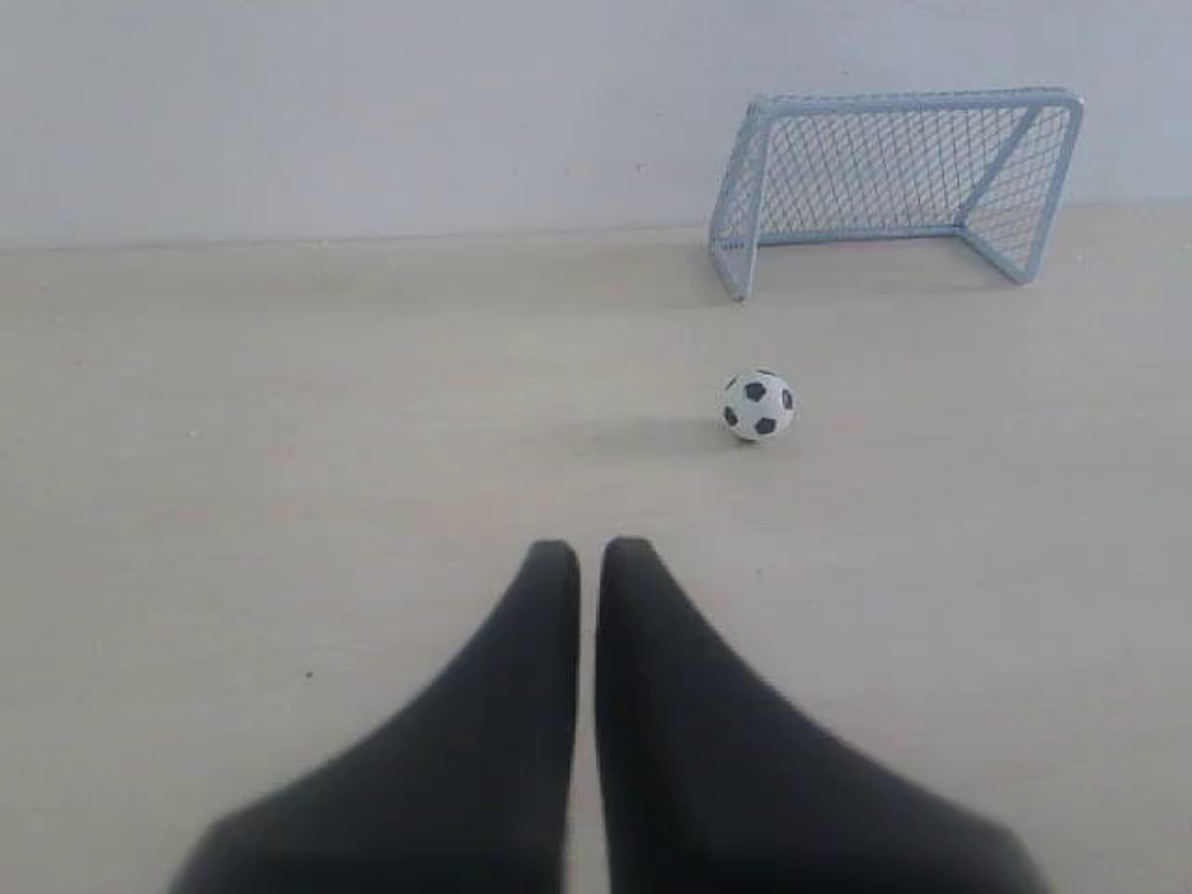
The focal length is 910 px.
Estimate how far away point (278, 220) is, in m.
0.66
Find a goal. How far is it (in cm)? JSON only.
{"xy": [904, 177], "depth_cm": 67.8}
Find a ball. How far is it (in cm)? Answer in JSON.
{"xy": [758, 403], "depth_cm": 44.0}
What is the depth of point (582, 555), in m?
0.11
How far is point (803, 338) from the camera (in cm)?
55.9
